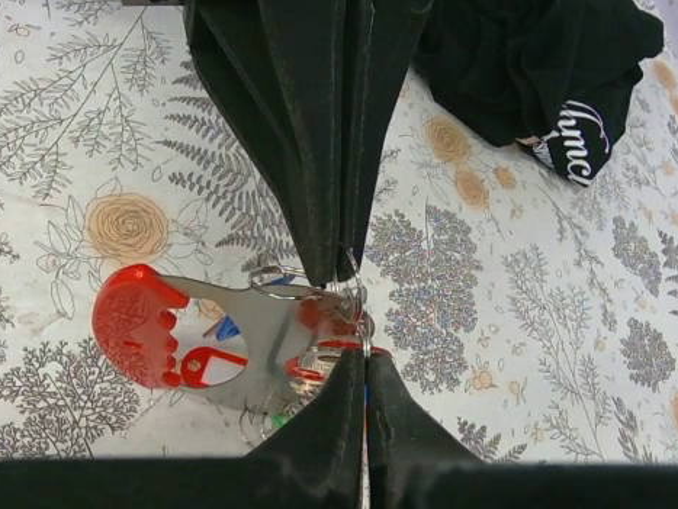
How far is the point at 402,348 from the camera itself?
1.103ft

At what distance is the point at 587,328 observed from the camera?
1.346 ft

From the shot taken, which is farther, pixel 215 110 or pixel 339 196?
pixel 215 110

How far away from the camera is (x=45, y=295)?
0.267 m

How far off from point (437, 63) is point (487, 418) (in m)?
0.245

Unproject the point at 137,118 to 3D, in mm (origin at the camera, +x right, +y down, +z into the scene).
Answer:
(-110, -74, 323)

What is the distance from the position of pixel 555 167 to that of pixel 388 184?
15.7cm

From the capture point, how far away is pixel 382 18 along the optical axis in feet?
0.423

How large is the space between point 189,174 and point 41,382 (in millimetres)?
132

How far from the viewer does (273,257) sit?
324 mm

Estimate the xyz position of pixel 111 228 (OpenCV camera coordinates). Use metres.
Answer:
(-0.114, -0.013, 0.292)

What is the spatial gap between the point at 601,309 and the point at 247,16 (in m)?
0.369

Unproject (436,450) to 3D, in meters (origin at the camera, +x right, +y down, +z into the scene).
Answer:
(0.014, 0.029, 0.082)

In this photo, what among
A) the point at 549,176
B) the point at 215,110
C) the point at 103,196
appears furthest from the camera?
the point at 549,176

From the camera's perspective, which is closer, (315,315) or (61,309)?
(315,315)

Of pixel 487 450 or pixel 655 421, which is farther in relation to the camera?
pixel 655 421

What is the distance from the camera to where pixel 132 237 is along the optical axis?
0.294m

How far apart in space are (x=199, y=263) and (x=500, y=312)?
20.0 centimetres

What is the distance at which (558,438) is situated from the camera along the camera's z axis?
35.9cm

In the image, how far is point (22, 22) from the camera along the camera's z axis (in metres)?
0.316

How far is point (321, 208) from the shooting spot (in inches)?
5.78

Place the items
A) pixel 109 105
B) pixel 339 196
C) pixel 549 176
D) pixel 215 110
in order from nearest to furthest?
pixel 339 196 → pixel 109 105 → pixel 215 110 → pixel 549 176

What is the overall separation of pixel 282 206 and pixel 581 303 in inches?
12.66
